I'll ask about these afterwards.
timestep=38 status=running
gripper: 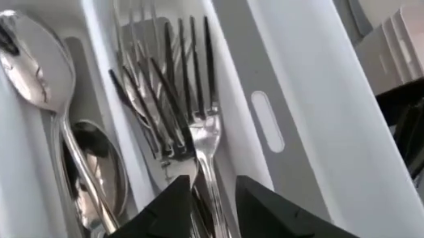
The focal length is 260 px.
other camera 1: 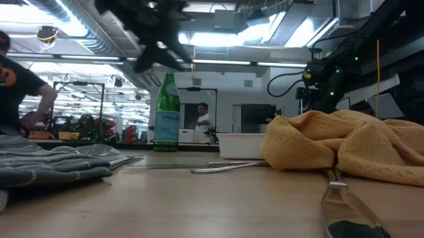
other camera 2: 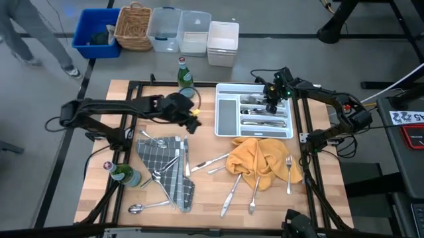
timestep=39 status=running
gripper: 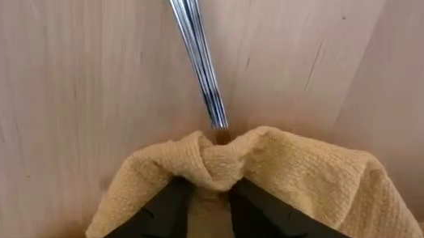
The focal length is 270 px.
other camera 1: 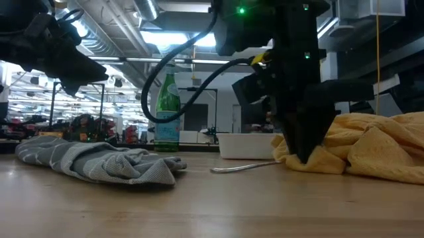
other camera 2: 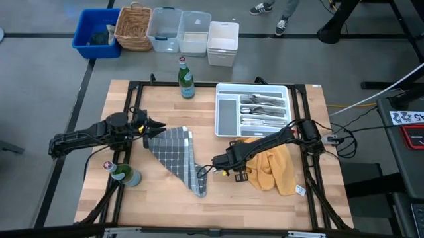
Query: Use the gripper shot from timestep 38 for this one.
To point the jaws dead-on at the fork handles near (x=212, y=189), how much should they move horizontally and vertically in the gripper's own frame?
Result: right by 5 mm / down by 16 mm
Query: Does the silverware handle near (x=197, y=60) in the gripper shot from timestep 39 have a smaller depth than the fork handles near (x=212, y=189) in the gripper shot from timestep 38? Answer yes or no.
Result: yes
